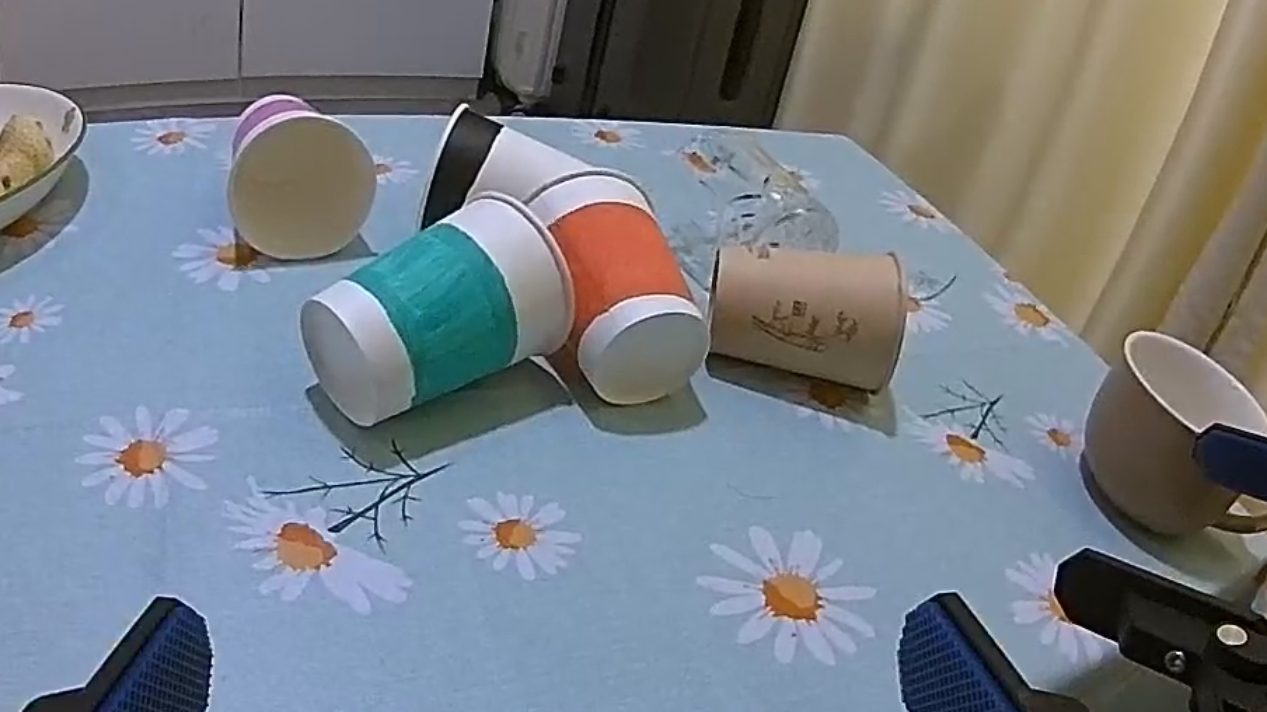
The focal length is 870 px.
**Sanity check: how long is the brown kraft cup near 810,316 really in metres?**
0.091 meters

**Please work out how wide the brown kraft cup near 810,316 is. Measure in metres.**
0.059 meters

**depth check: the beige mug near 1168,453 vs the daisy tablecloth near 418,663, which is farther**
the beige mug

**Pick the farther one: the black-and-white cup near 481,154 or the orange-banded cup near 621,306.**
the black-and-white cup

**What is the distance between the camera and the pink-banded cup near 299,180 in metres?**
0.404 meters

